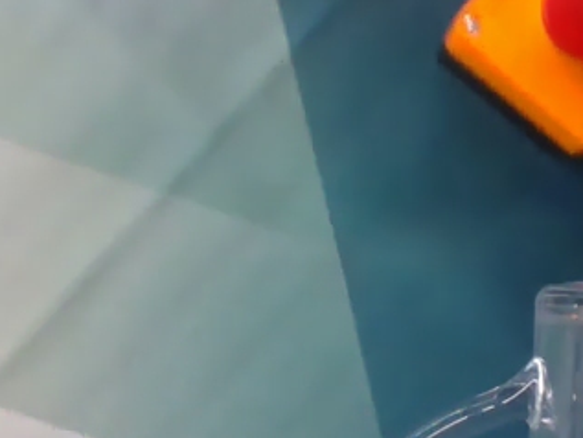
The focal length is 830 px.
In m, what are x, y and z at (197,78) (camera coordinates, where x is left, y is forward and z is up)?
(0.043, 0.407, 0.066)

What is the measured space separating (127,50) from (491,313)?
0.214m

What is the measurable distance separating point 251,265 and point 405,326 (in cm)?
8.1

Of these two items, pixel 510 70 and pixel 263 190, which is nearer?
pixel 510 70

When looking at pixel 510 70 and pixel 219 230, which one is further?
pixel 219 230

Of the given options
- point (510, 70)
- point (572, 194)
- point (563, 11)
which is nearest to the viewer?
point (563, 11)

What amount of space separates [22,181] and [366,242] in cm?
16.3

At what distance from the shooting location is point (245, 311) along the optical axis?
1.341 feet

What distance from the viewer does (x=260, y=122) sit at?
405mm

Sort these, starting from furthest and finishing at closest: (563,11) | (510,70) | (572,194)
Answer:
(572,194)
(510,70)
(563,11)

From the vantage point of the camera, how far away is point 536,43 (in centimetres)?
33.4

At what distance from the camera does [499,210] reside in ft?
1.311

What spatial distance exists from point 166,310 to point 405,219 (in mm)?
123

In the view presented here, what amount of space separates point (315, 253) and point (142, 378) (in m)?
0.102

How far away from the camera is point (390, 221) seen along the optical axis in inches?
15.87

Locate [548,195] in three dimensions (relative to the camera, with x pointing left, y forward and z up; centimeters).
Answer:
(-12.6, 39.8, 1.2)

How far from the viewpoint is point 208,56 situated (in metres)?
0.406

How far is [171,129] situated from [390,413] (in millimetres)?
173

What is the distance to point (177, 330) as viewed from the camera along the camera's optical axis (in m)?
0.411

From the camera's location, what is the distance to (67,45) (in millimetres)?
409

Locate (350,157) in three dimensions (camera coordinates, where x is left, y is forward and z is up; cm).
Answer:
(-2.8, 40.3, 3.0)

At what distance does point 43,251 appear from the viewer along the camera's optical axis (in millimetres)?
413

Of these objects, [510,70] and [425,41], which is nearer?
[510,70]
